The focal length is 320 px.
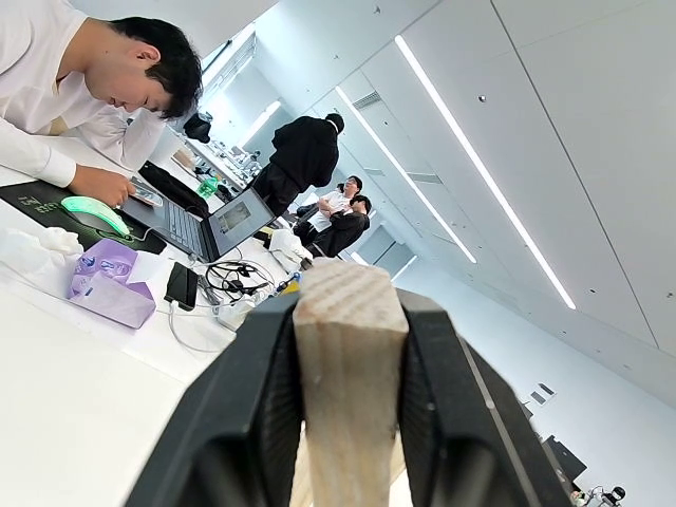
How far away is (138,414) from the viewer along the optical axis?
37.3 cm

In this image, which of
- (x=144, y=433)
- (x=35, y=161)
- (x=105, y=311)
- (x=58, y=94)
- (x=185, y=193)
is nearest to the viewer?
(x=144, y=433)

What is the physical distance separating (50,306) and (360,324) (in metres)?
0.50

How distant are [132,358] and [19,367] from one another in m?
0.13

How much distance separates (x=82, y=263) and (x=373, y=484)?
54.9 centimetres

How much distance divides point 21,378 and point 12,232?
217 mm

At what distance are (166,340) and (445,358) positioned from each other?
0.56 meters

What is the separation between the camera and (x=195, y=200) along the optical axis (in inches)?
47.06

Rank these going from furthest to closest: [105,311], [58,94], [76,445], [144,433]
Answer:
1. [58,94]
2. [105,311]
3. [144,433]
4. [76,445]

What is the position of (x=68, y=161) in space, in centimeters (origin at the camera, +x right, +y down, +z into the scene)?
(-54.5, -22.7, 62.8)

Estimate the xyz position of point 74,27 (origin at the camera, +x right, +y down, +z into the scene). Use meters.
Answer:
(-0.542, -0.497, 0.626)

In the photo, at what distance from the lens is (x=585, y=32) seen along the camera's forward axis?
67.17 inches

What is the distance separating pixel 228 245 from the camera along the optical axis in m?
0.93

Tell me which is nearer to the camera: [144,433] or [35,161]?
[144,433]

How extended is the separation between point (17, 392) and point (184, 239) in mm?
660

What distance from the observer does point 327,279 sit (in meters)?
0.09

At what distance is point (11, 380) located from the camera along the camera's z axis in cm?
29.5

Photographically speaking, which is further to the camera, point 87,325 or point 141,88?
point 141,88

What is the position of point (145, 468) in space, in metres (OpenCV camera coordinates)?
(-0.030, 0.029, 0.049)

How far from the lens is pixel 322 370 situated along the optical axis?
0.244 feet

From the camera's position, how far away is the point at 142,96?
30.01 inches

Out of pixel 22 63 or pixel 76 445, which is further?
pixel 22 63

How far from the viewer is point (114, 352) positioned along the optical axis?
1.371 ft
